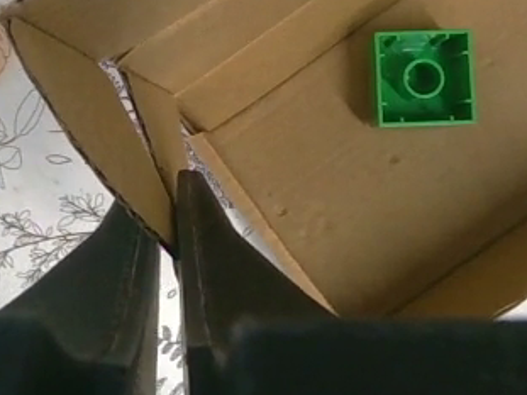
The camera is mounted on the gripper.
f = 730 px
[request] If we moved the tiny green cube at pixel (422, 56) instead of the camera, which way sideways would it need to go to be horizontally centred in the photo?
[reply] Left.
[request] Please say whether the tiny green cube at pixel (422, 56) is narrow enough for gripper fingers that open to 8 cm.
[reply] Yes.
